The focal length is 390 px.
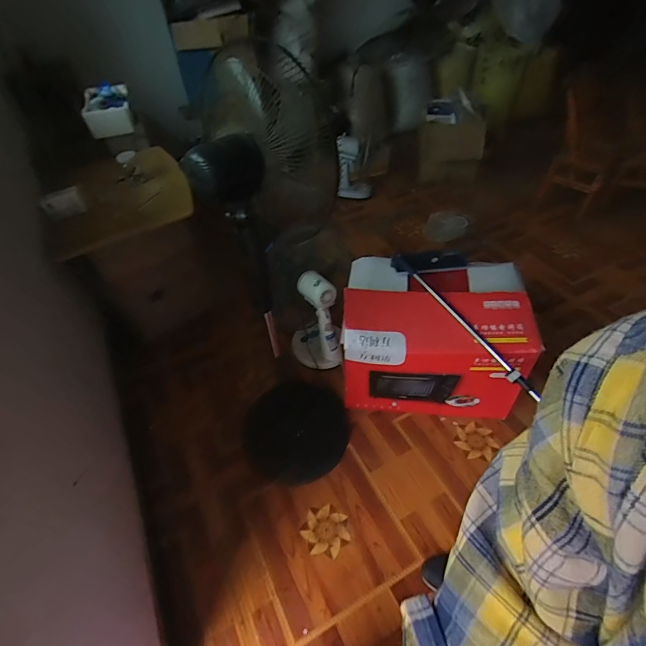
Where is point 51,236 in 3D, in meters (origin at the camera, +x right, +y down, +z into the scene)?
(-1.001, -0.320, 1.438)

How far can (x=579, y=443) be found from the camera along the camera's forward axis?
20.1cm

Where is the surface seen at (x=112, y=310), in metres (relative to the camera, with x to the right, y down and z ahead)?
(-0.897, -0.055, 1.659)

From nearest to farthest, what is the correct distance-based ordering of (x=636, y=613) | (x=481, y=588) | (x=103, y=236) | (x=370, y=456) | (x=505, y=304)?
(x=636, y=613), (x=481, y=588), (x=505, y=304), (x=370, y=456), (x=103, y=236)

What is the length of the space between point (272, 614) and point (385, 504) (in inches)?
17.79

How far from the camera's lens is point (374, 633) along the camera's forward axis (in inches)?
40.91

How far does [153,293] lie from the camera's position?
1.715 m

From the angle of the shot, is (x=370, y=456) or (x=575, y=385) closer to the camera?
(x=575, y=385)

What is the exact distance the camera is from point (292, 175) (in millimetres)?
785

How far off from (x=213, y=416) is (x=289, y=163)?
3.469 ft

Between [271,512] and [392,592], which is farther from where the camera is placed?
[271,512]

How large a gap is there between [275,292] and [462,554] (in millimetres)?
1491

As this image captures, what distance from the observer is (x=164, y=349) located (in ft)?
5.954

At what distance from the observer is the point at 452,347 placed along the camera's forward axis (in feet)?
3.957

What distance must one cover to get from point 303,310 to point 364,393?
50.4 centimetres

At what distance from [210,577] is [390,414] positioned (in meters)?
0.802

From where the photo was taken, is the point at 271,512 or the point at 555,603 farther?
the point at 271,512

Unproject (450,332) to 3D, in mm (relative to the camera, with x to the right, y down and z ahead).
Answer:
(396, 31, 1210)

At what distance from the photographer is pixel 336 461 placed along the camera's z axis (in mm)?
1382

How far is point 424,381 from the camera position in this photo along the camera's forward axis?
4.347 ft

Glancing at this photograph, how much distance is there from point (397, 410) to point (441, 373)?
0.289 m

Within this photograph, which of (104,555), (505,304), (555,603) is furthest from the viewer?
(505,304)

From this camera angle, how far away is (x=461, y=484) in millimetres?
1311
